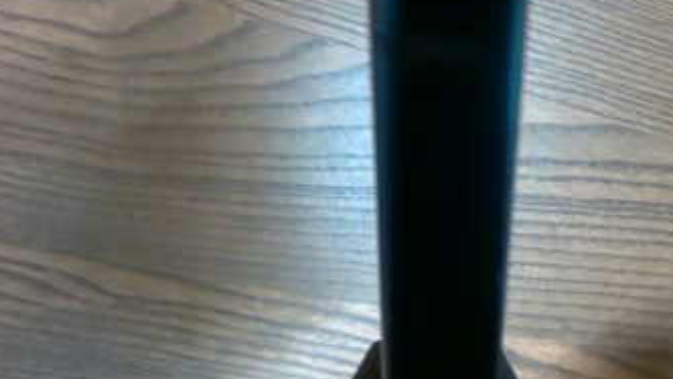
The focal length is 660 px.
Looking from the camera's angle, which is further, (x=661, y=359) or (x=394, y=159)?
(x=661, y=359)

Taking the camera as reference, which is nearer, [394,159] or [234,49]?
[394,159]

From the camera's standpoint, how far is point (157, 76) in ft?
1.01

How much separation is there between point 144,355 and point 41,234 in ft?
0.23

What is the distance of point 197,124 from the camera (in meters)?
0.31

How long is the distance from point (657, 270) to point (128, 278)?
0.872 ft

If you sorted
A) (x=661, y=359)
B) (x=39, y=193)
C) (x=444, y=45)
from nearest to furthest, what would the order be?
(x=444, y=45) → (x=39, y=193) → (x=661, y=359)

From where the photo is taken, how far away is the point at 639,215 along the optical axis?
336 millimetres

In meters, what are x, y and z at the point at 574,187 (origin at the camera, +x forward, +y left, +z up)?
(0.331, -0.125, 0.001)

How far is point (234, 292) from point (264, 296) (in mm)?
14

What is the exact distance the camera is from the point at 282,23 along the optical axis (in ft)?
1.02

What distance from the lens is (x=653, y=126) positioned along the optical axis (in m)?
0.33

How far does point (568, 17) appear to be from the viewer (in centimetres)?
32.4

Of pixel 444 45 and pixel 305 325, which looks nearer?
pixel 444 45

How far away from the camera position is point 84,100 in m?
0.30

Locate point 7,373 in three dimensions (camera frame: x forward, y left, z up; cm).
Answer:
(31.1, 13.8, -7.8)

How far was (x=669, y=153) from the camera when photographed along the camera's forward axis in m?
0.34

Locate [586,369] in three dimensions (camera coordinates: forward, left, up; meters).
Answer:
(0.340, -0.133, -0.096)

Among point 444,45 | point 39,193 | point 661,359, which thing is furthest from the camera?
point 661,359

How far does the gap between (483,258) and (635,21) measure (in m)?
0.33

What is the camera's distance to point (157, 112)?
30.8 centimetres

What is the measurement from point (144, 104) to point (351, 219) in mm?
107

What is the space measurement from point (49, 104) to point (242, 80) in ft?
0.27
